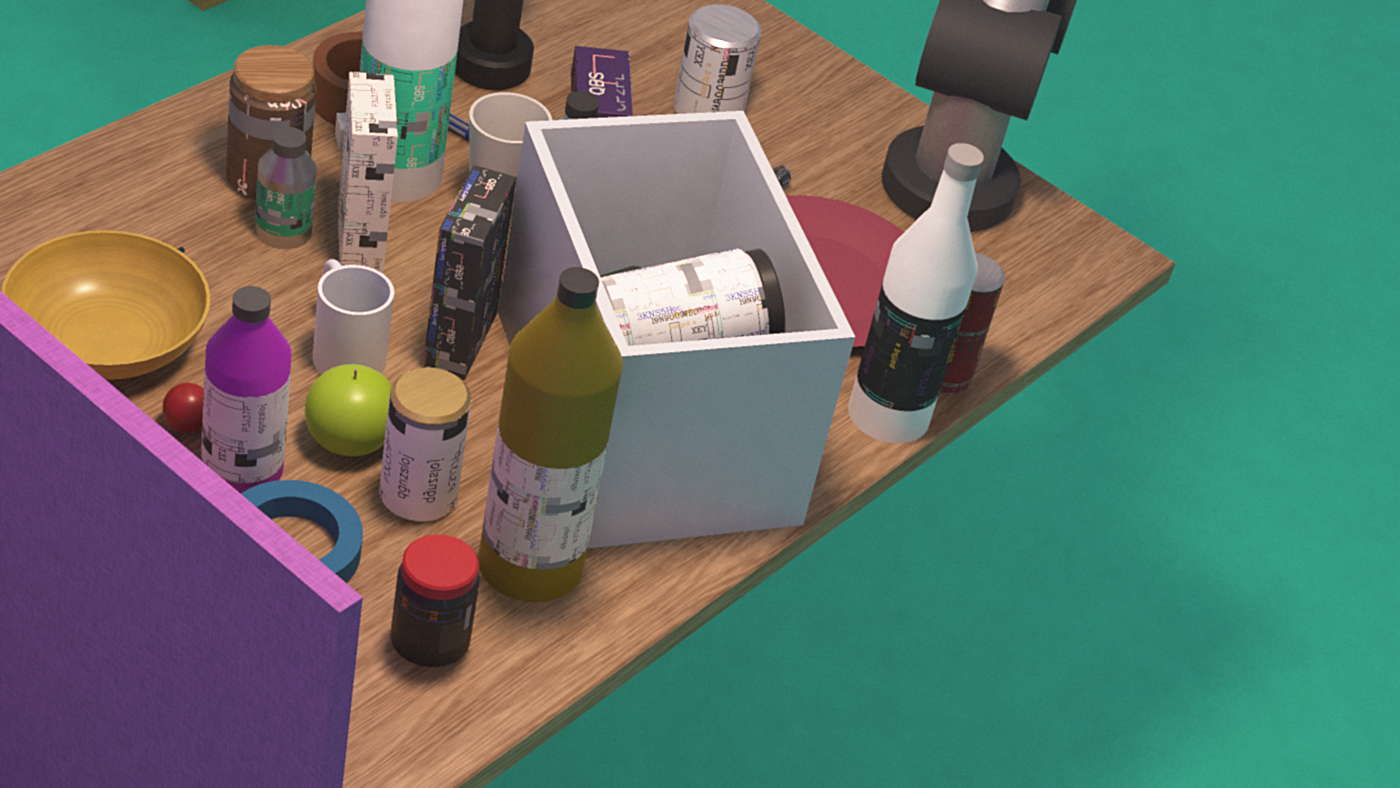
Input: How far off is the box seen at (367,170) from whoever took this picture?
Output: 2.20 m
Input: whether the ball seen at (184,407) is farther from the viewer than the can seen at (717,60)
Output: nope
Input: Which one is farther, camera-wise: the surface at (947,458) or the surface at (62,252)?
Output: the surface at (947,458)
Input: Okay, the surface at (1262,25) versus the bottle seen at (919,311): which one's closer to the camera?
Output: the bottle seen at (919,311)
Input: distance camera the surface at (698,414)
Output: 2.01 m
